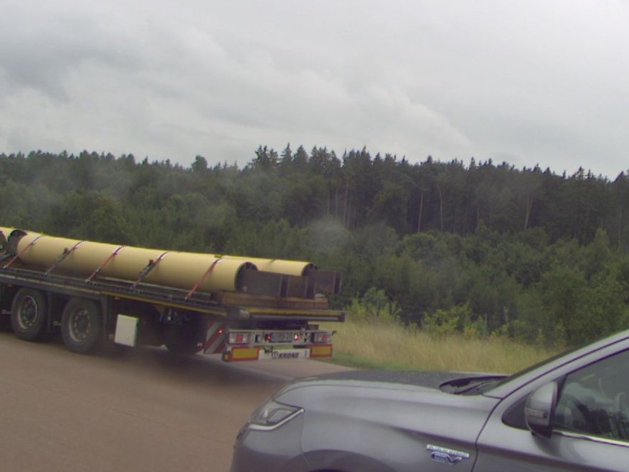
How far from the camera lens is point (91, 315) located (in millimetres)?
11067

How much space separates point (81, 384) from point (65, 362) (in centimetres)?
168

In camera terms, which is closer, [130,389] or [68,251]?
[130,389]

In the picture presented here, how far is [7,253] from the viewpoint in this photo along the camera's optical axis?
12689 millimetres

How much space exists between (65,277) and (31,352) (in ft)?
4.67

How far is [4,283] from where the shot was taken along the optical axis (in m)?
12.2

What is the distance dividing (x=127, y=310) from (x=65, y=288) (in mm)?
1473

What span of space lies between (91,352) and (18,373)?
271 cm

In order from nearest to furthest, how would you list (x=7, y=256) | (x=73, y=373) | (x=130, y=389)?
(x=130, y=389)
(x=73, y=373)
(x=7, y=256)

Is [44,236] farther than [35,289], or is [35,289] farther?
[44,236]

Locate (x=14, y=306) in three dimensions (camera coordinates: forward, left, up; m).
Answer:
(12.23, 4.91, -1.16)

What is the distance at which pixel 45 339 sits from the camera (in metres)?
12.6

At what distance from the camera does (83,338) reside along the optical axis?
1096cm

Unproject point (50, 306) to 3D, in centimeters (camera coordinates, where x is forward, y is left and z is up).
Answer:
(1186, 420, -113)

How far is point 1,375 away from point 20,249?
15.5ft

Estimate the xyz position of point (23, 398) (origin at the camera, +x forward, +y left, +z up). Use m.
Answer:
(7.44, 2.93, -1.60)

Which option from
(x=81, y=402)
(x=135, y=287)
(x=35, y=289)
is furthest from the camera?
(x=35, y=289)

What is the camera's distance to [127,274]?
11.2m

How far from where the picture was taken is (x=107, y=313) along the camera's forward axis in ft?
36.2

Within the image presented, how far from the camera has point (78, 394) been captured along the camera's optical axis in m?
7.90

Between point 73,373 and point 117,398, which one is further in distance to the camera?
point 73,373

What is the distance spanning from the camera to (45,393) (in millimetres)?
7813

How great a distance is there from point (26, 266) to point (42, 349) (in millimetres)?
1471
